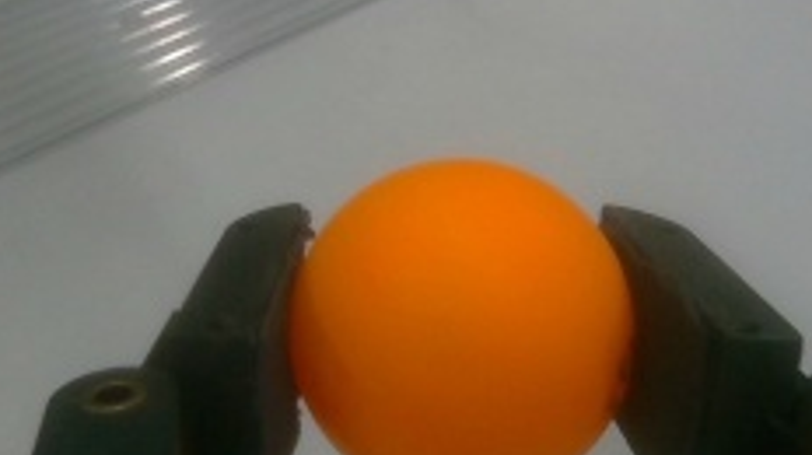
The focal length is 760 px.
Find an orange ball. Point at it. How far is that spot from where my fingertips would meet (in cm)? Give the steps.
Where the fingertips would meet: pixel (443, 257), depth ≈ 11.2 cm
Orange ball: pixel (460, 334), depth ≈ 7.3 cm
Forward = object depth − fingertip depth = 7.3 − 11.2 = -3.9 cm
Right of the fingertips ≈ -0.2 cm
Down from the fingertips ≈ 0.5 cm
Total distance = √(forward² + right² + down²) = √((-3.9)² + (-0.2)² + 0.5²) = 3.9 cm
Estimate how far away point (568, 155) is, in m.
0.255
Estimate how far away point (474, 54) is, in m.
0.287
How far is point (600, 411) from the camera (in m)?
0.080
